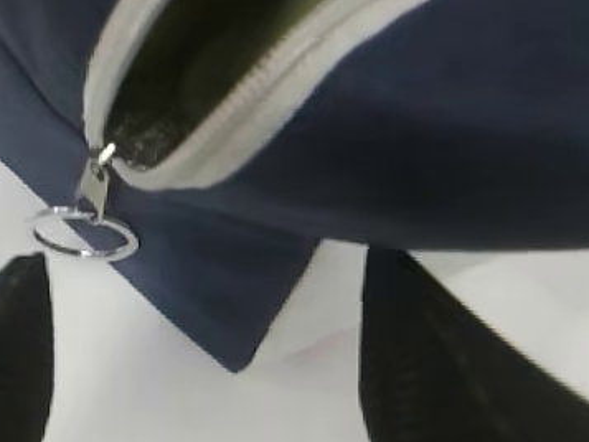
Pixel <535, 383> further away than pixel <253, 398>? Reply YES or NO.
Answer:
NO
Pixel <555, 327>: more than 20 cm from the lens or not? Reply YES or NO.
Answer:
YES
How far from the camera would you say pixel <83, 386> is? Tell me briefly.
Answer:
Estimated at 26.4 cm.
